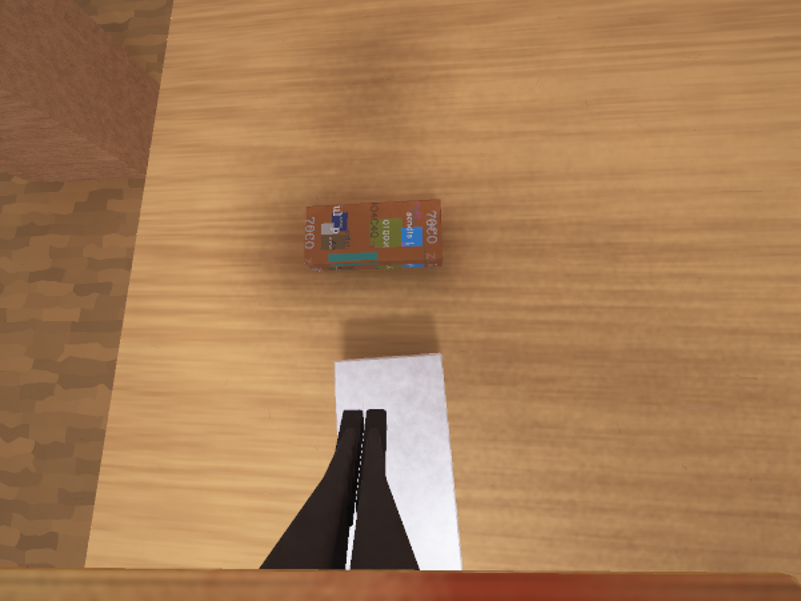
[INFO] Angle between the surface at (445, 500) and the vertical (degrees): 90
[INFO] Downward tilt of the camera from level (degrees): 81
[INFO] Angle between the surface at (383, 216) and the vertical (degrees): 90
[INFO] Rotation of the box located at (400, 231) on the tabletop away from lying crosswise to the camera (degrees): 1
